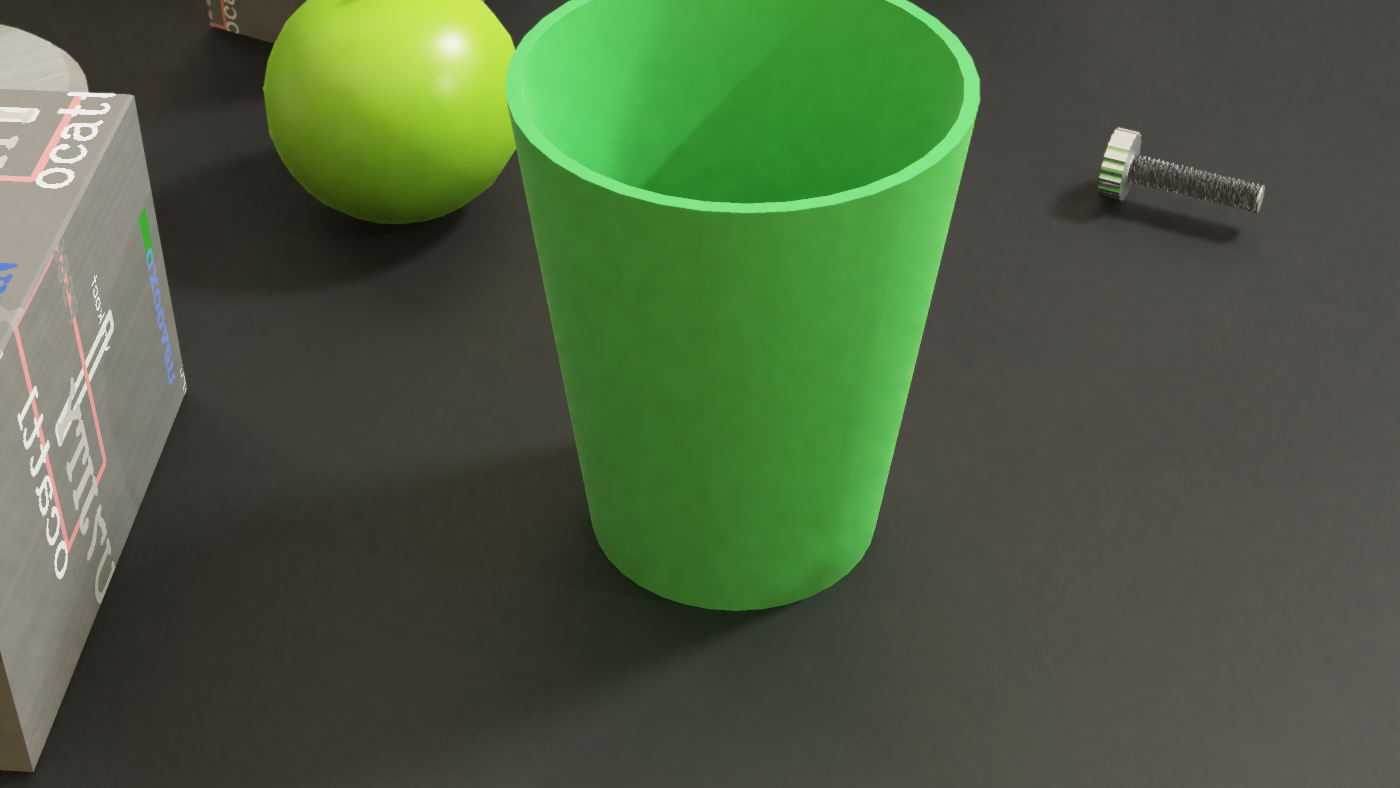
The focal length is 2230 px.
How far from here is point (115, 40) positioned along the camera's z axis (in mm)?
663

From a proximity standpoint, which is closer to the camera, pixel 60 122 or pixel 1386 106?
pixel 60 122

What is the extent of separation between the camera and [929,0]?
0.685 m

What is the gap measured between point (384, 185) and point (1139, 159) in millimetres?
200

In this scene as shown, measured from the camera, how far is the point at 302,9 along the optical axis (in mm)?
566

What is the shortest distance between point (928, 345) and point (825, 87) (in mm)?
98

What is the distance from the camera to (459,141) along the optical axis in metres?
0.557

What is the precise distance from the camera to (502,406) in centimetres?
53.2

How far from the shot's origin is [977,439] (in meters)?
0.523

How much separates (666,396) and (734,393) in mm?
14

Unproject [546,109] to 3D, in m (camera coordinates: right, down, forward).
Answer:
(-0.031, -0.058, 0.451)

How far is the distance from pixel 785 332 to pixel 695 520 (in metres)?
0.057

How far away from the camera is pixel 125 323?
19.10 inches

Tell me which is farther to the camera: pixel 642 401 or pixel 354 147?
pixel 354 147

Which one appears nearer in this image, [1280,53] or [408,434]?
[408,434]

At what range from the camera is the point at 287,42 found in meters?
0.561

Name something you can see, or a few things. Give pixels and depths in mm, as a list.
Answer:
- cup (739, 308): 414 mm

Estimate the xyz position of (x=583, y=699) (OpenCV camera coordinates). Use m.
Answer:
(-0.024, 0.063, 0.459)
